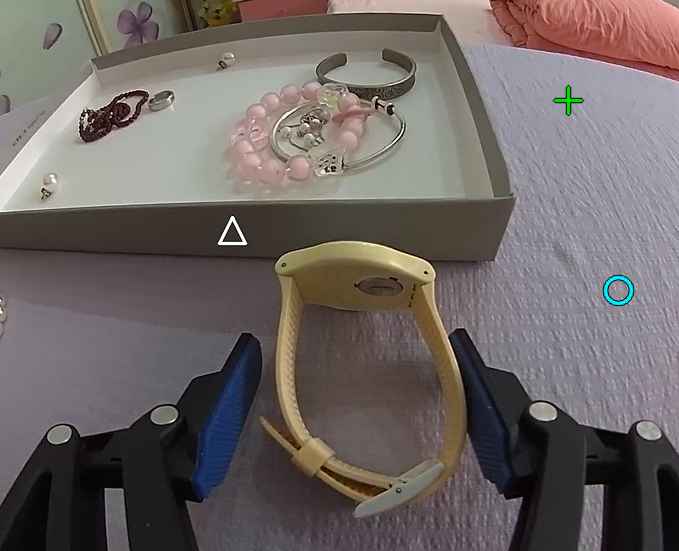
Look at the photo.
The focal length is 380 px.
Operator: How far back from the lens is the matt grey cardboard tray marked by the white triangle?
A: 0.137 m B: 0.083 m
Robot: A: 0.137 m
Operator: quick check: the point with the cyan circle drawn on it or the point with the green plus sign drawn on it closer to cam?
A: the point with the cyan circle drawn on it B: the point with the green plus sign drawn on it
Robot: A: the point with the cyan circle drawn on it
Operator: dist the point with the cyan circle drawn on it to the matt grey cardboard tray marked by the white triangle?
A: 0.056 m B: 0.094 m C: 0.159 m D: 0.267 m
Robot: C: 0.159 m
